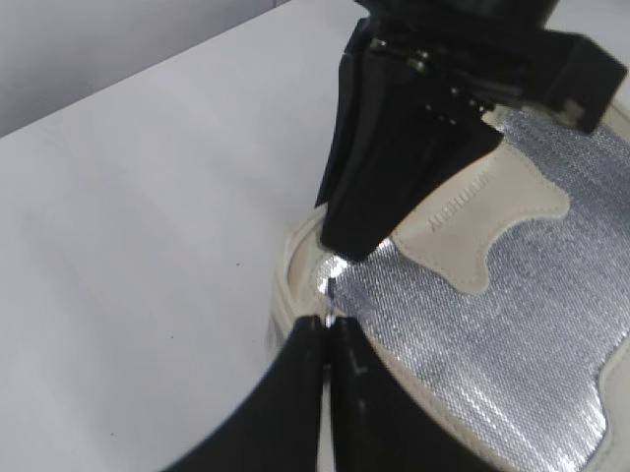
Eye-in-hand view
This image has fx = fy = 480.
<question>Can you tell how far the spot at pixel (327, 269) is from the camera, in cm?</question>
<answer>Approximately 20.6 centimetres</answer>
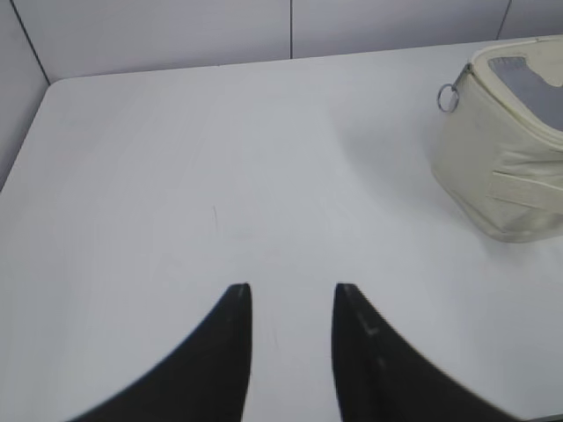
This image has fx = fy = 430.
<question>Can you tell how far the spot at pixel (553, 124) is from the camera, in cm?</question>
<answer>Approximately 34.1 centimetres</answer>
